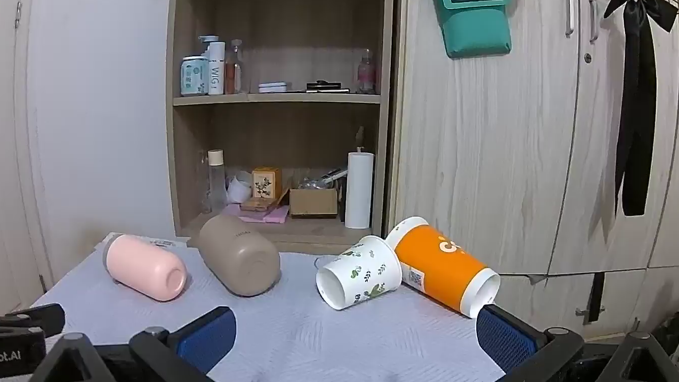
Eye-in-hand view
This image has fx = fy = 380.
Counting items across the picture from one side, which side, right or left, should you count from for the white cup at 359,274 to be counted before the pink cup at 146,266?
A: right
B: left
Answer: A
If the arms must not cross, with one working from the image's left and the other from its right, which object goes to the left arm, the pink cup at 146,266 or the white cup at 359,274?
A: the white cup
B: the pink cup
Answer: B
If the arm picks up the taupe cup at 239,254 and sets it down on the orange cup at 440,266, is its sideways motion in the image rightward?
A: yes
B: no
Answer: A
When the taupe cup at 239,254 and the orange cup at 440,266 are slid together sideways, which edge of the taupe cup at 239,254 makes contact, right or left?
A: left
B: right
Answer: B
